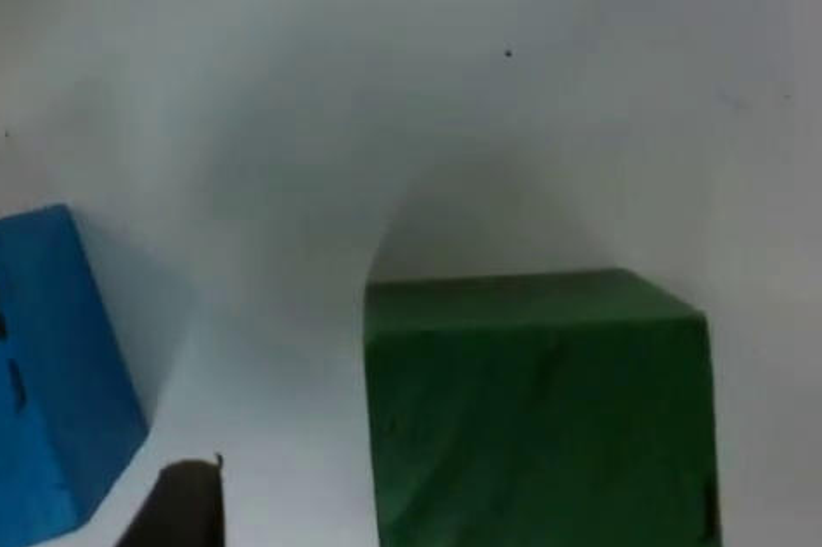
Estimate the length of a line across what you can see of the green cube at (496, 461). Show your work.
Real span: about 4.9 cm
Edges: (374, 468), (714, 449)
Apparent span = sqrt((714 - 374)^2 + (468 - 449)^2) = 341 px
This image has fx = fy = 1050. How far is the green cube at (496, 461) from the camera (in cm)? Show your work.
Distance = focal length * real span / apparent span = 1050 * 4.9 / 341 = 15.1 cm
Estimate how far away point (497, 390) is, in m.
0.156
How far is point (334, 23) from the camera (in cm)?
20.4
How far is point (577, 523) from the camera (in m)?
0.156
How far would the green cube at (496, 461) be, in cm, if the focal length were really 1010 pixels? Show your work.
Distance = focal length * real span / apparent span = 1010 * 4.9 / 341 = 14.5 cm
